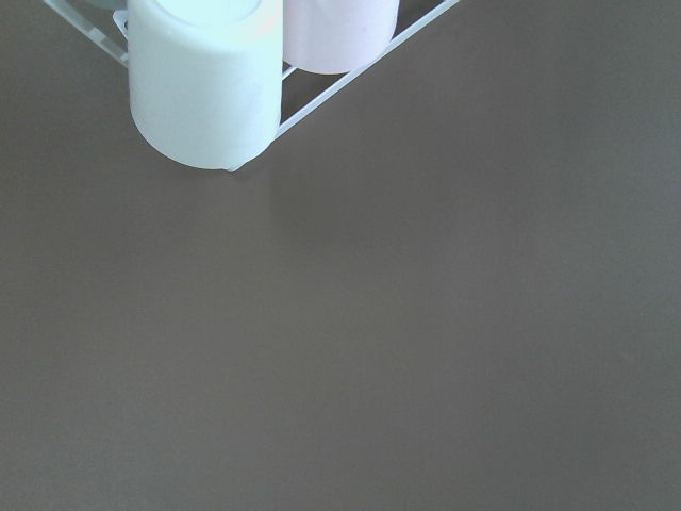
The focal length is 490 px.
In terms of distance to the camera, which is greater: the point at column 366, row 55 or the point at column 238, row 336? Farther: the point at column 238, row 336
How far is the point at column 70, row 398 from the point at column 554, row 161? Just about 37.3cm.
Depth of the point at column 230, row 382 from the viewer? The depth is 34.5cm.
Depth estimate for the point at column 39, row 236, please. About 35.0cm.
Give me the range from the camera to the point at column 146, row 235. Close to 34.6cm.
